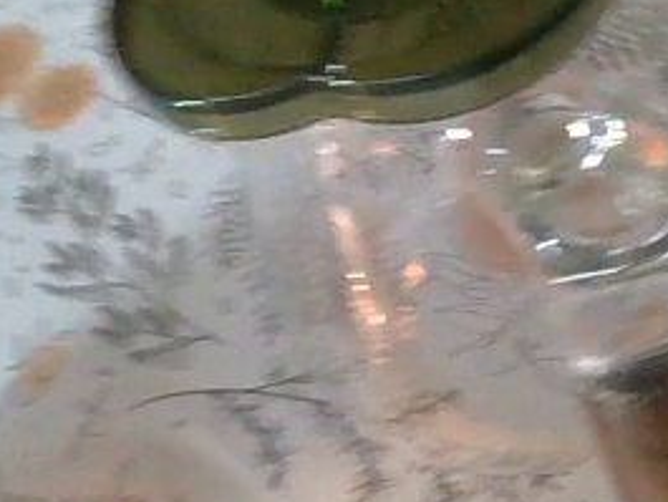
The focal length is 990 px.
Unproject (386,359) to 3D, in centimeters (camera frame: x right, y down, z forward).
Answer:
(1.3, 2.6, 23.6)

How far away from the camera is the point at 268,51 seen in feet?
0.432

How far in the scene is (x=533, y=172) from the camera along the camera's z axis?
0.379ft

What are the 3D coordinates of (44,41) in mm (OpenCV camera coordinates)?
(-101, -73, 362)

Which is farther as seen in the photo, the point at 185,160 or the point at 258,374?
the point at 185,160

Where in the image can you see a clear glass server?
(449,319)

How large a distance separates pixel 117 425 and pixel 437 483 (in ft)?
0.292

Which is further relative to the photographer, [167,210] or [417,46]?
[167,210]

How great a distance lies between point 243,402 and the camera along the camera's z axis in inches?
9.66

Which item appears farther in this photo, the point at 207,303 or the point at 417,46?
the point at 207,303

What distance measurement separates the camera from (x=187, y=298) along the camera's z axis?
27.0cm

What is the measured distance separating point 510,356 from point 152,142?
142 mm

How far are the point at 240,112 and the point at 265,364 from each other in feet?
0.418

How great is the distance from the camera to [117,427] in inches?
10.09

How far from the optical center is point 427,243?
25.0cm

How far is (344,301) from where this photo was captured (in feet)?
0.819

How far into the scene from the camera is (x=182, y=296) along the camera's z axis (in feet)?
0.891

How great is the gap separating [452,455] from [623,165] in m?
0.119
